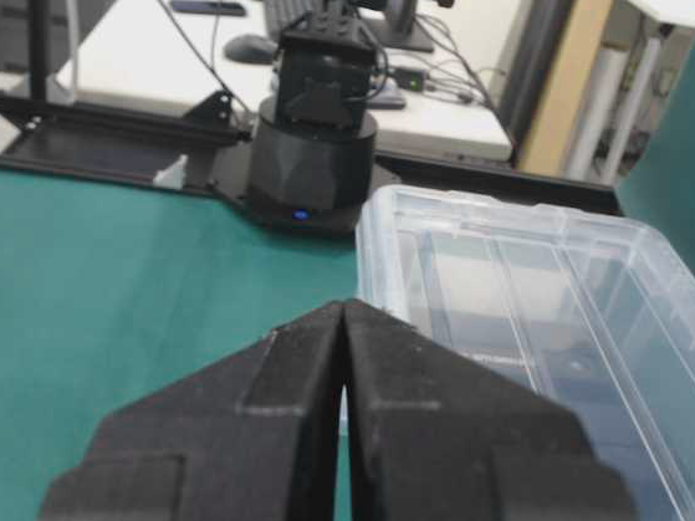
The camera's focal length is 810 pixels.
### Determine whether the spot at pixel x=148, y=192 or the spot at pixel x=530, y=183 is closer to the camera.
The spot at pixel x=148, y=192

### Could you work out the distance between the spot at pixel x=530, y=183 and the spot at pixel x=269, y=290 in centimetres?
36.0 centimeters

### Which sits closer to the camera, the spot at pixel x=269, y=290 or the spot at pixel x=418, y=271, in this frame?
The spot at pixel x=418, y=271

### What is the Euclidean distance between the spot at pixel x=562, y=193 and the spot at pixel x=148, y=192 in centimetres?
41.5 centimeters

### Where along the depth axis is the spot at pixel x=562, y=193, counting from the camera in centimetres?
83.1 centimeters

### Where along the depth axis is the spot at pixel x=627, y=290, counting from the camera in centimetres?
49.5 centimeters

### How far away does the spot at pixel x=265, y=299 sit from the point where this was shot in centimetres?
56.7 centimeters

